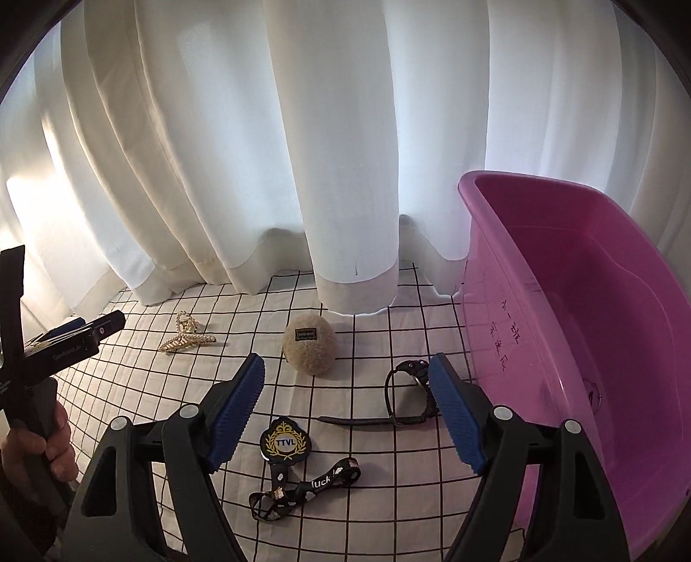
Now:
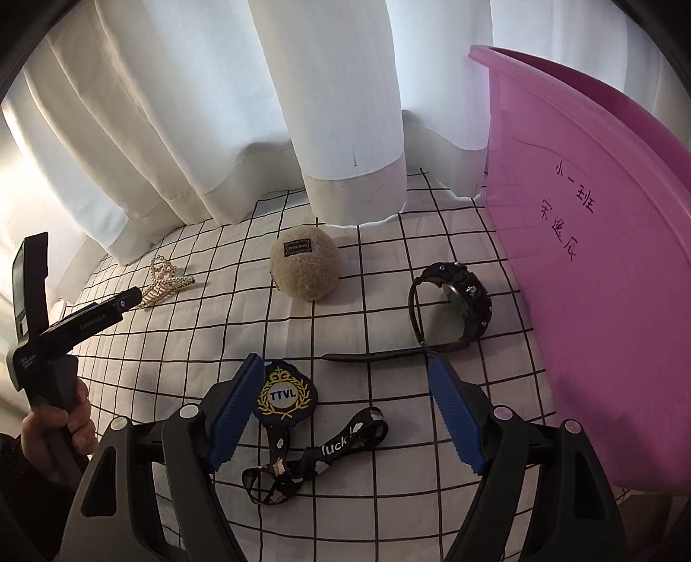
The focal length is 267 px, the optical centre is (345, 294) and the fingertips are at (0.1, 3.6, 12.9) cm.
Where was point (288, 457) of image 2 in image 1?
[286, 487]
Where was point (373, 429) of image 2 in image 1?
[350, 472]
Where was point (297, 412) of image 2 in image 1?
[295, 456]
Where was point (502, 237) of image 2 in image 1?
[470, 332]
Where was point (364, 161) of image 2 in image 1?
[363, 271]
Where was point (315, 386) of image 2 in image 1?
[310, 438]
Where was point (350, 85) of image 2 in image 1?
[360, 215]
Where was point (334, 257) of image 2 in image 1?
[332, 344]
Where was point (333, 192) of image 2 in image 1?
[336, 290]
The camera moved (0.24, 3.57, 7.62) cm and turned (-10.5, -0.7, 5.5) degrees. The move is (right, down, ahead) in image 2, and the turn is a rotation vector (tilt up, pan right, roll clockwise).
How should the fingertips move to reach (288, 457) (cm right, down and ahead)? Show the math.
In image 1: (286, 487)
Lens distortion: too large to triangulate
Estimated depth ≈ 18.0 cm
Right of the camera ≈ -4.5 cm
Down from the camera ≈ 12.9 cm
From the fingertips = (right, down, depth) - fingertips = (-4.5, 12.9, 18.0) - (0.1, 3.6, 12.9) = (-4.6, 9.3, 5.1) cm
Between the fingers? no
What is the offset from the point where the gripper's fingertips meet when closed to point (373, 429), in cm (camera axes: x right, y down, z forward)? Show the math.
In image 1: (350, 472)
Lens distortion: too large to triangulate
Estimated depth ≈ 16.9 cm
Right of the camera ≈ 2.0 cm
Down from the camera ≈ 9.4 cm
From the fingertips = (right, down, depth) - fingertips = (2.0, 9.4, 16.9) - (0.1, 3.6, 12.9) = (1.9, 5.8, 4.0) cm
Between the fingers? no
